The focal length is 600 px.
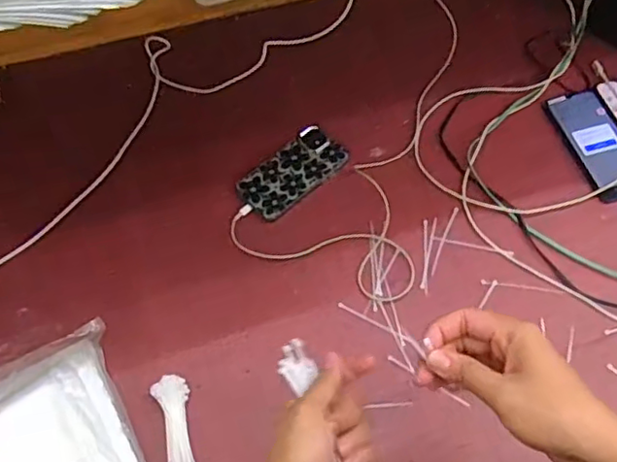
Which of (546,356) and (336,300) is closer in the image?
(546,356)

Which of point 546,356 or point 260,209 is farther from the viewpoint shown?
point 260,209

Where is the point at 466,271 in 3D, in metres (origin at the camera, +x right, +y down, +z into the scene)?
(0.186, 0.047, 0.710)

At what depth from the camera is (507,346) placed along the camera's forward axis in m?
0.40

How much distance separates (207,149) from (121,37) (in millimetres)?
258

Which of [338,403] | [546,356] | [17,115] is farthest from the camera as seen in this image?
[17,115]

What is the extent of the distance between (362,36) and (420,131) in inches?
5.88

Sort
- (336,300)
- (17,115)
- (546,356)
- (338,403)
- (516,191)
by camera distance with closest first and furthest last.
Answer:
(546,356), (338,403), (336,300), (516,191), (17,115)

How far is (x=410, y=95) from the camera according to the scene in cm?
81.2

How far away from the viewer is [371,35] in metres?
0.81

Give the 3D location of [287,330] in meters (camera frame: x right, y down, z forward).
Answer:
(-0.024, 0.112, 0.680)

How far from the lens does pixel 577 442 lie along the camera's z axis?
0.37 m

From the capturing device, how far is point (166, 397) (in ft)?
2.04

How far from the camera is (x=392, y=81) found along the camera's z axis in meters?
0.81

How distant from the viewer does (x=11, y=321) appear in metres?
0.70

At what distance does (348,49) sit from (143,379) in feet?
1.61

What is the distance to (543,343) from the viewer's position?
15.47 inches

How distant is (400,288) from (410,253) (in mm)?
47

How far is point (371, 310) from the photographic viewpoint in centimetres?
69.0

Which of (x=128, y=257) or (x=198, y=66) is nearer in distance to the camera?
(x=128, y=257)

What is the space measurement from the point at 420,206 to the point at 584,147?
0.767 feet

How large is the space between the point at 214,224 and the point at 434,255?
0.27 meters

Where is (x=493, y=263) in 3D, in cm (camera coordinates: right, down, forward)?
(21.7, 3.8, 71.2)
